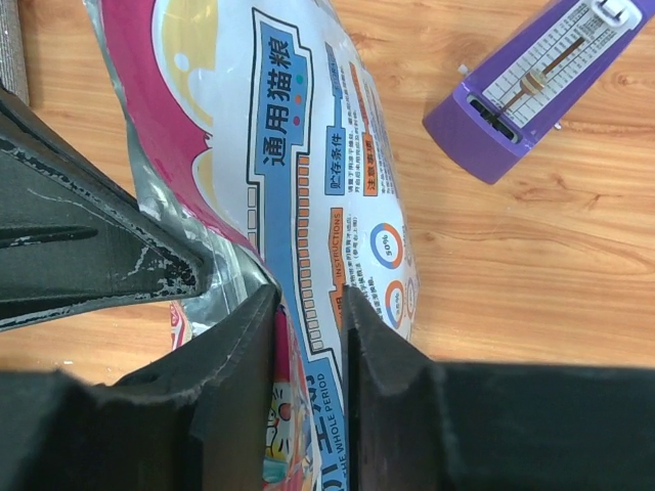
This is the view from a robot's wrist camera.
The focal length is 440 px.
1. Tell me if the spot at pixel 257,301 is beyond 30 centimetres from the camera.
No.
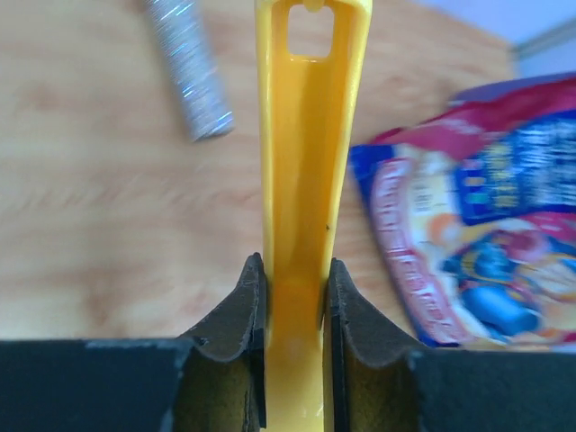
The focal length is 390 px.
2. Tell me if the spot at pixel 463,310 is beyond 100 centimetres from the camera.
No.
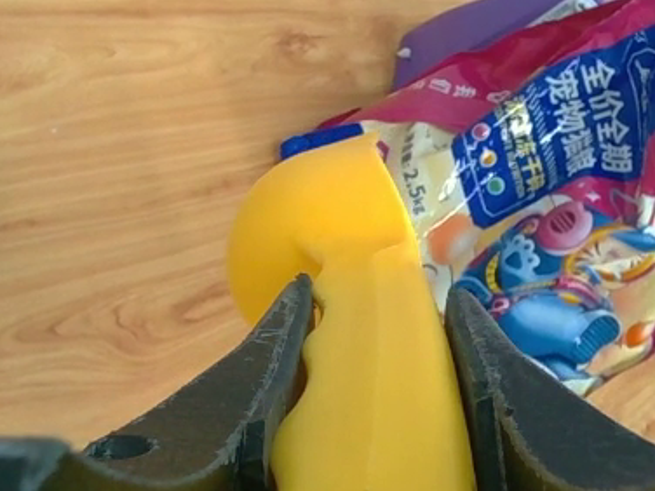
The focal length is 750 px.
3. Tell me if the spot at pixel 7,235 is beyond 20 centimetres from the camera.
Yes.
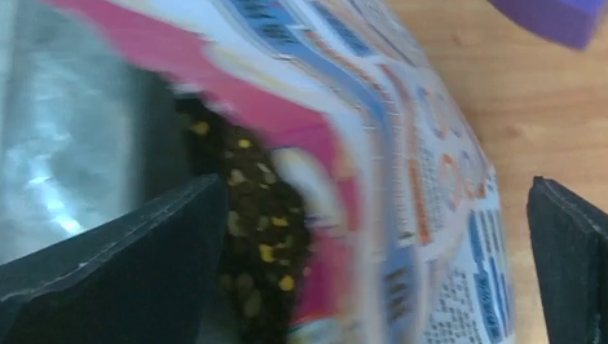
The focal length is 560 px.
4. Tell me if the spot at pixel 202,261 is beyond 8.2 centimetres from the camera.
Yes.
